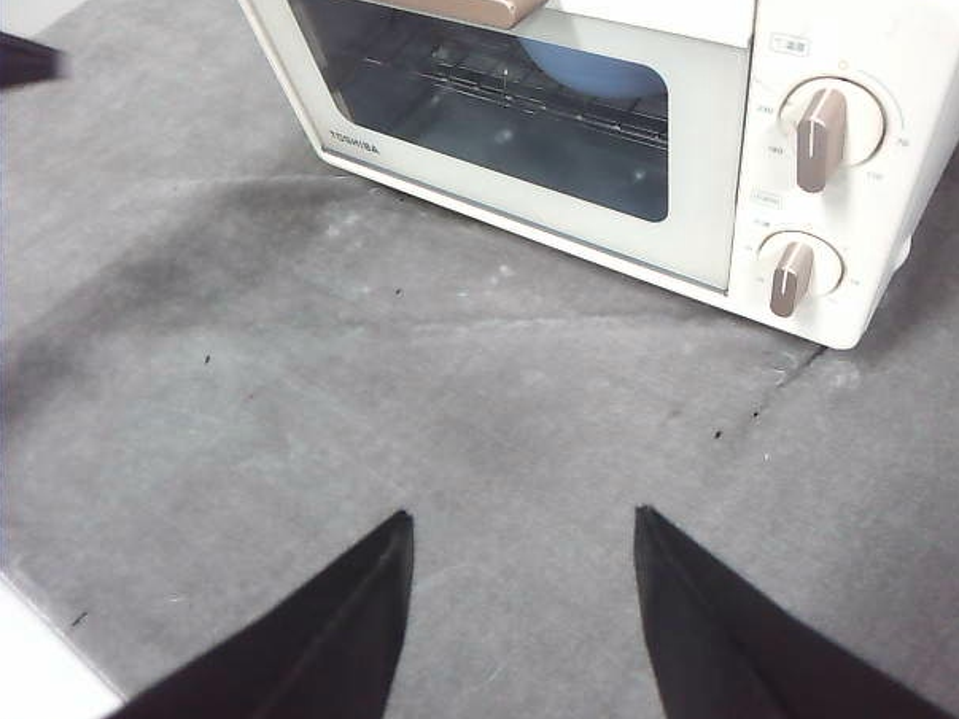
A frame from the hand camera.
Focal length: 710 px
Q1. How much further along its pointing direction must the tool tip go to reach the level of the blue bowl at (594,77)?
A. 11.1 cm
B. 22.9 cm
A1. B

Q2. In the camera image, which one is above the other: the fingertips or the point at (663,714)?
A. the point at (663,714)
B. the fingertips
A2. B

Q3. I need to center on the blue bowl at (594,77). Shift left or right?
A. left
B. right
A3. B

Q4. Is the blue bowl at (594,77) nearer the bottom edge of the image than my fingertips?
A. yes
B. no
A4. B

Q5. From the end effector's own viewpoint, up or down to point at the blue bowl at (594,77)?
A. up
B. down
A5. A

